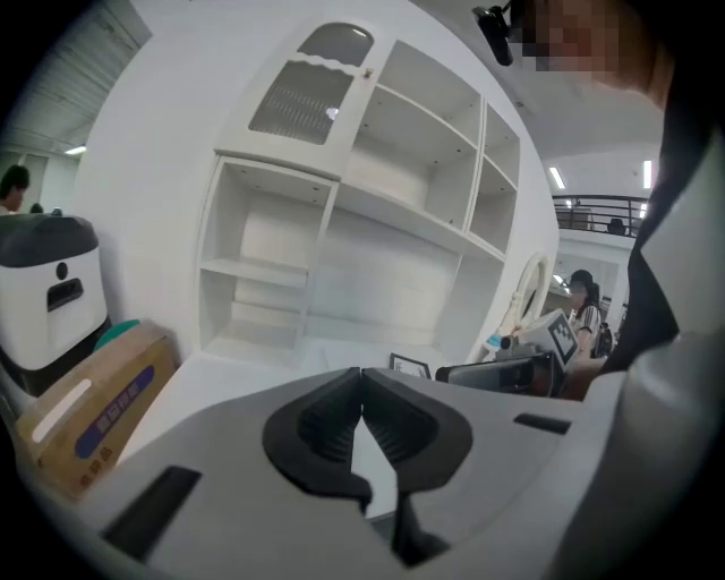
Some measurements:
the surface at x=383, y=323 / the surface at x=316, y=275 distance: 37 centimetres
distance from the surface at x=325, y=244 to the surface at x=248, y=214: 30 centimetres
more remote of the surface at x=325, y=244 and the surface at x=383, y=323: the surface at x=383, y=323
